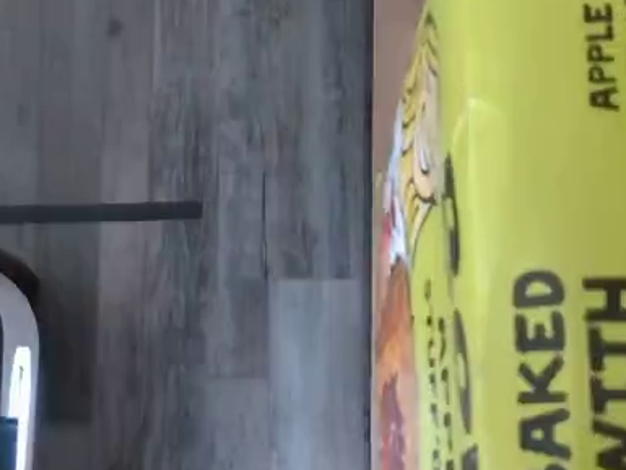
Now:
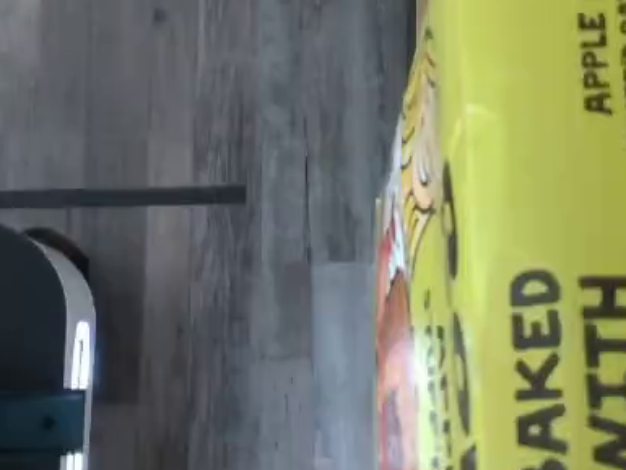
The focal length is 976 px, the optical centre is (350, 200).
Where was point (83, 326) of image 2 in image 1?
[23, 351]
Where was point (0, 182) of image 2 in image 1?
out of view
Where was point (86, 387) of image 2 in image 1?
[26, 414]
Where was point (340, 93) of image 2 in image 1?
[298, 107]
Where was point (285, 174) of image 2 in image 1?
[242, 190]
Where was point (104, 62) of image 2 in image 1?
[58, 76]
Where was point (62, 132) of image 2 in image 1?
[14, 147]
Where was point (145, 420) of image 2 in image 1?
[97, 441]
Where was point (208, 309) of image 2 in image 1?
[163, 327]
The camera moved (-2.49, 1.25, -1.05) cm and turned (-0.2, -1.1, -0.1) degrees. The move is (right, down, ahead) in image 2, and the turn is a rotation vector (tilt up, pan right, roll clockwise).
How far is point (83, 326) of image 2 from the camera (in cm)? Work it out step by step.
In image 1: (23, 351)
Lens distortion: small
Corrected for the turn = (23, 351) rotated by (0.2, 1.1, 0.1) degrees = (44, 346)
Disparity in x = 44 - 83 = -39 px
Pixels from centre = 44 - 350 = -306 px
Depth = (focal length * move right - pixels from centre * move ahead) / disparity = (976 * (-2.49) - (-306) * (-1.05)) / (-39) = (-2430.24 - 321.3) / (-39) = -2751.54 / (-39) = 70.6 cm
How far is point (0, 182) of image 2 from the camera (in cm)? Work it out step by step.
In image 1: out of view, so can't triangulate
Estimated depth: about 102.2 cm
